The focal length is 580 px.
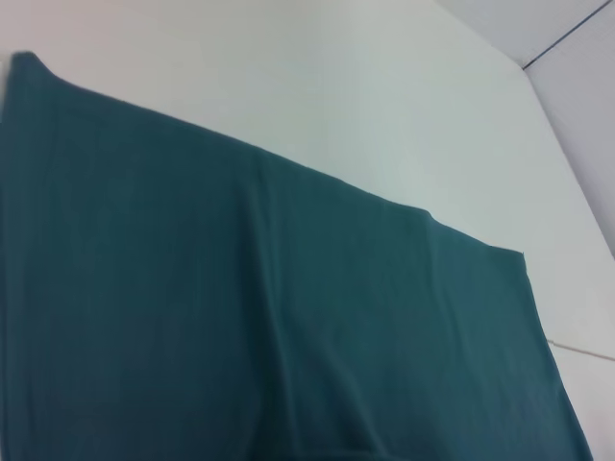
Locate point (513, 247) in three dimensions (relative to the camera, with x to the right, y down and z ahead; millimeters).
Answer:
(240, 14, 668)

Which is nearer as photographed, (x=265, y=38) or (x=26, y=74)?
(x=26, y=74)

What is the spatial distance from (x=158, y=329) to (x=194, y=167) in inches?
4.91

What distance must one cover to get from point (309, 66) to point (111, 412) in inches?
15.67

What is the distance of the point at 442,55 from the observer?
83.1cm

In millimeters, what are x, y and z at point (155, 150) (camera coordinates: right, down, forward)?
(-95, -55, 383)

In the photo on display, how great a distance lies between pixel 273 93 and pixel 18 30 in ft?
0.686

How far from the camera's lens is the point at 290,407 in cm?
33.7

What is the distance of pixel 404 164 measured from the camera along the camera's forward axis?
0.599m

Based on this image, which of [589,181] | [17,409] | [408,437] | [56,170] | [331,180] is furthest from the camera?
[589,181]

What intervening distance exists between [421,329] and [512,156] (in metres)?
0.437

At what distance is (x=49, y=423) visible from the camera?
10.24 inches

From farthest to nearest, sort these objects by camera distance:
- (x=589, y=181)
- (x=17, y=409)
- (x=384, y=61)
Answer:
(x=589, y=181) > (x=384, y=61) > (x=17, y=409)

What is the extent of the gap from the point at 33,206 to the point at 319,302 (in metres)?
0.190

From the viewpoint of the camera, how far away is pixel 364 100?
61.4cm

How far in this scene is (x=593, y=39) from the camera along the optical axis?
0.976m

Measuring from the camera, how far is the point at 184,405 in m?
0.305

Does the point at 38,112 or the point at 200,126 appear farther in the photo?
the point at 200,126

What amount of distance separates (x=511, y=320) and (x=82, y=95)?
43.0 centimetres

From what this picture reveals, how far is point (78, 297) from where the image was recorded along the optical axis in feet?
0.981

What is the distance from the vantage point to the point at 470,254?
1.915ft

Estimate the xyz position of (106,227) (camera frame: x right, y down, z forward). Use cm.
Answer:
(-10.9, -0.4, 33.0)

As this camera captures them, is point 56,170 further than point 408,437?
No
